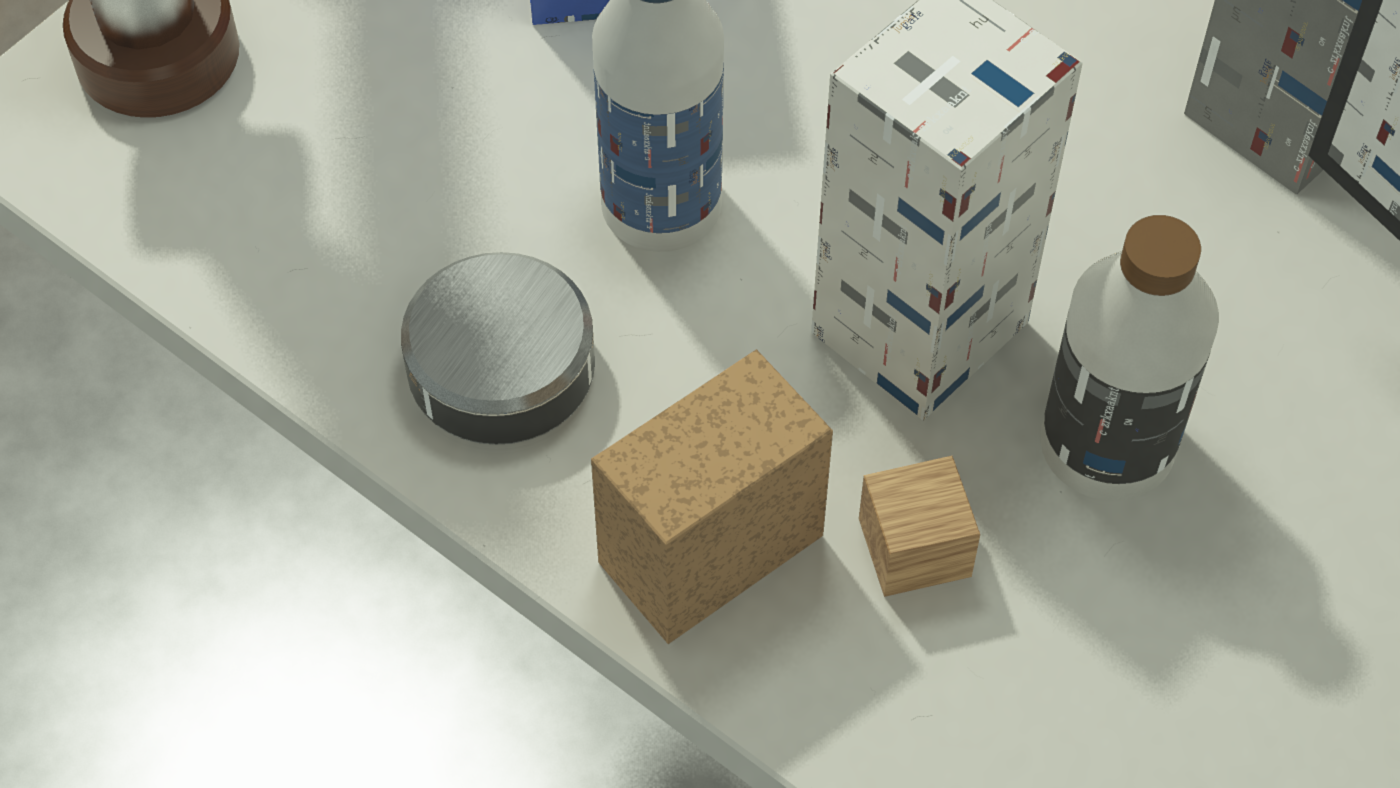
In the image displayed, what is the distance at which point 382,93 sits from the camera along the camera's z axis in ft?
3.952

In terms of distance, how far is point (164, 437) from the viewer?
2089 millimetres

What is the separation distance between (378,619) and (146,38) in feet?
2.960

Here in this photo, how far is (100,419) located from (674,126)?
114.5 cm

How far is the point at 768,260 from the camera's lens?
1.153 m

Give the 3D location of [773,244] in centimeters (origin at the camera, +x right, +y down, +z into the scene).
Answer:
(3.4, -7.0, 115.8)

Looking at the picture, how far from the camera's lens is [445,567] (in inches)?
79.71

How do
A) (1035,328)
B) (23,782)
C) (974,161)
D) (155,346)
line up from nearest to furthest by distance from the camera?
1. (974,161)
2. (1035,328)
3. (23,782)
4. (155,346)

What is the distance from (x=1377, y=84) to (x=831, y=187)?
0.729 ft

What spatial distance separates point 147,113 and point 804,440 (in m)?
0.394

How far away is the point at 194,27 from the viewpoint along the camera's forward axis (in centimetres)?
118.1

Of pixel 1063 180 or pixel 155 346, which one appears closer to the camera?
pixel 1063 180

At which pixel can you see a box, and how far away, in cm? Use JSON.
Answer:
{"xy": [938, 193], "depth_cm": 97.1}

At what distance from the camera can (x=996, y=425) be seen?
1.107m

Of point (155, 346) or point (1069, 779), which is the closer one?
point (1069, 779)

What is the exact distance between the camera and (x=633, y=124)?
3.533 feet

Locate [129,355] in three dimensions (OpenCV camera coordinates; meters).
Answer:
(-0.491, -0.033, 2.132)

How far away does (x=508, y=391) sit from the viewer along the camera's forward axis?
3.525ft
